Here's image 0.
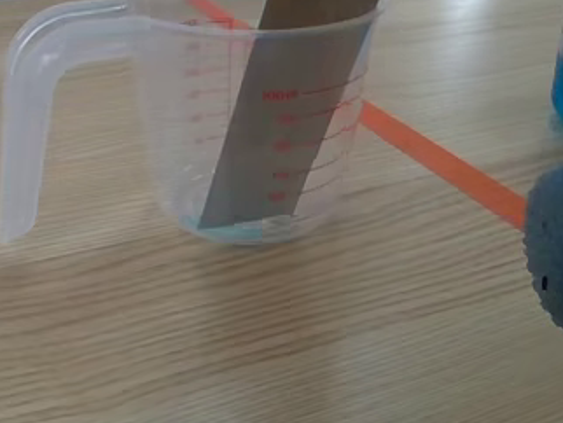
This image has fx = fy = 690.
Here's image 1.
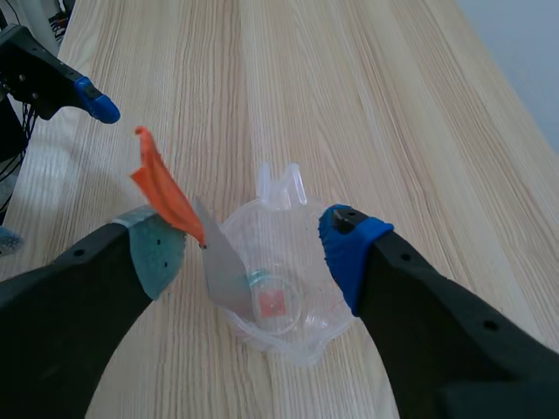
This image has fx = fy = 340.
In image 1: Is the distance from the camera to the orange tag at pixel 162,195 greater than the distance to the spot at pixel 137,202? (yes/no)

no

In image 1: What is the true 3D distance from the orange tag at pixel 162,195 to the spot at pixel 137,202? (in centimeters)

19.8

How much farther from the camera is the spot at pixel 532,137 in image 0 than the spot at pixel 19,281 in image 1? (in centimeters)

27.9

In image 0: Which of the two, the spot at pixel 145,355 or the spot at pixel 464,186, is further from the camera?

spot at pixel 464,186

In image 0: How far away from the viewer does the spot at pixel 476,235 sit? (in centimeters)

27.5

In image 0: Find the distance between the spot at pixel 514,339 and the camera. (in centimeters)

22.4

